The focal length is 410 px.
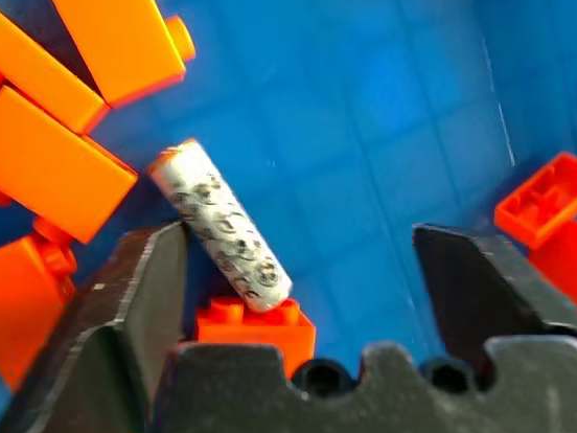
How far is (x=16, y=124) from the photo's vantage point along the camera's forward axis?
0.267ft

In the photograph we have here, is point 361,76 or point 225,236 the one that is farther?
point 361,76

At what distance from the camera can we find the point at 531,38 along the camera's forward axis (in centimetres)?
14.2

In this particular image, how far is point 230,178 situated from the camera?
0.12 metres

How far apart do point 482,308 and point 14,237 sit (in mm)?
110

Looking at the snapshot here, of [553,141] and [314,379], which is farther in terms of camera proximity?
[553,141]

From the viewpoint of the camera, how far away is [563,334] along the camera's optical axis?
63mm

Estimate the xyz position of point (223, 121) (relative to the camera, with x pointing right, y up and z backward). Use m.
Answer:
(-0.019, 0.027, -0.120)

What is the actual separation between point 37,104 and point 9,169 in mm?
15

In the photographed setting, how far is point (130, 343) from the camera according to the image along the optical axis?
6.3 centimetres

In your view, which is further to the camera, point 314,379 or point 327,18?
point 327,18

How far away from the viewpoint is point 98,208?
86 mm

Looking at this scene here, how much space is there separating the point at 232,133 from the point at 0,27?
0.06m

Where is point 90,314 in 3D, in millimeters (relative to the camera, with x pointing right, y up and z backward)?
(-31, -15, -63)

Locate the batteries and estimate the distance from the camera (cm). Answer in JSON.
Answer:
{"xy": [221, 225], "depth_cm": 10.1}

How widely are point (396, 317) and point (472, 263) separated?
0.241 ft

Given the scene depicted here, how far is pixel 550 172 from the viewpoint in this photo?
15.2 centimetres

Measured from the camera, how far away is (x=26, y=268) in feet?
0.28
